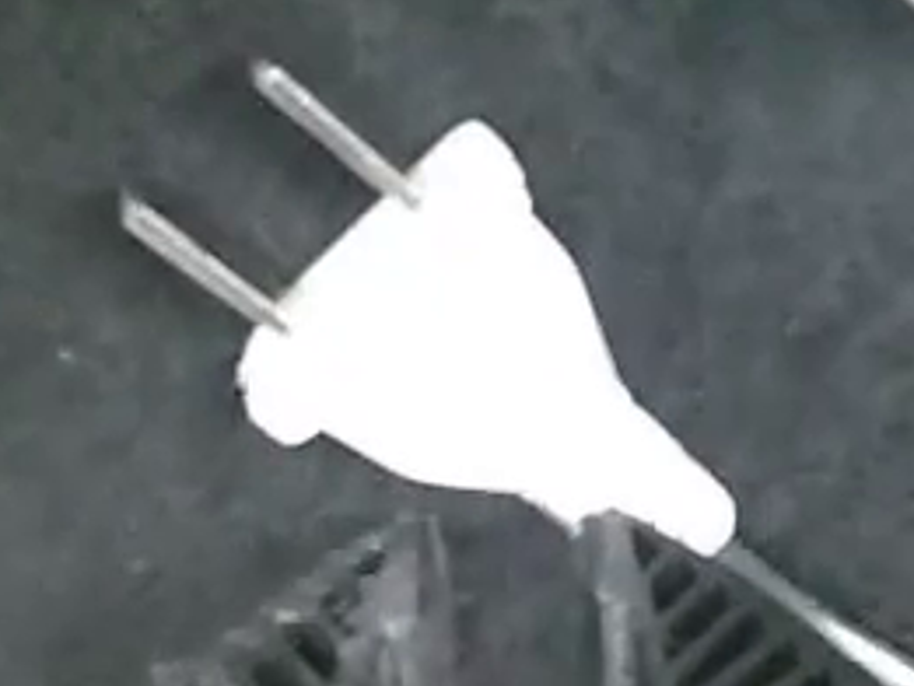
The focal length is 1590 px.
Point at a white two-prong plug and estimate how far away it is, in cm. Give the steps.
Location: (439, 344)
Endpoints: (282, 444), (568, 253)
Size in pixels = sqrt((568 - 282)^2 + (444 - 253)^2) = 344 px
Actual size: about 2.6 cm
Distance from the camera = focal length * actual size / size in pixels = 1590 * 2.6 / 344 = 12.0 cm
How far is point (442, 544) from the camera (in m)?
0.12
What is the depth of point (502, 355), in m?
0.12
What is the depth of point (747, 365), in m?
0.12
